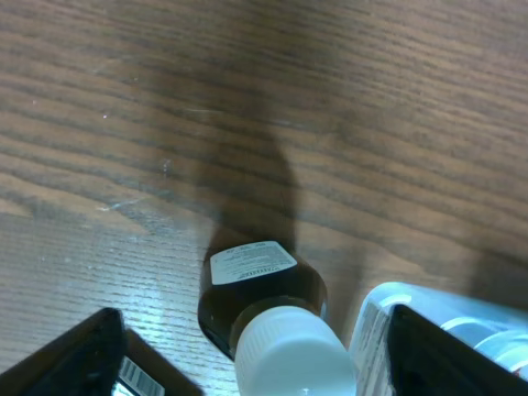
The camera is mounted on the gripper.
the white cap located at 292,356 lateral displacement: Right 1.2 cm
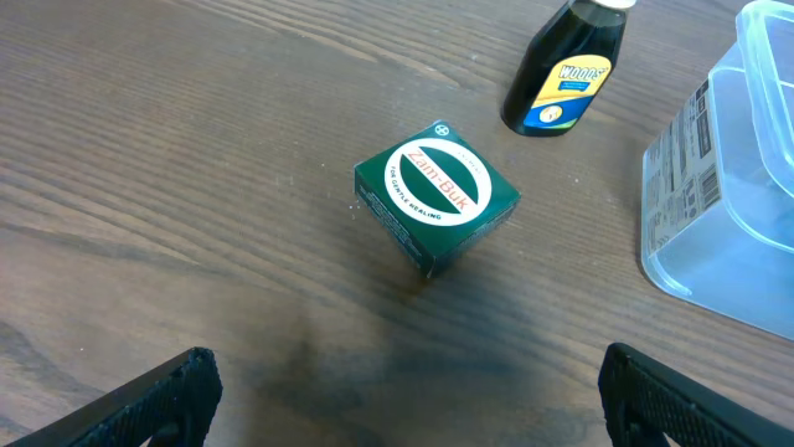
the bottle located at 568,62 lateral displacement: Right 9.4 cm
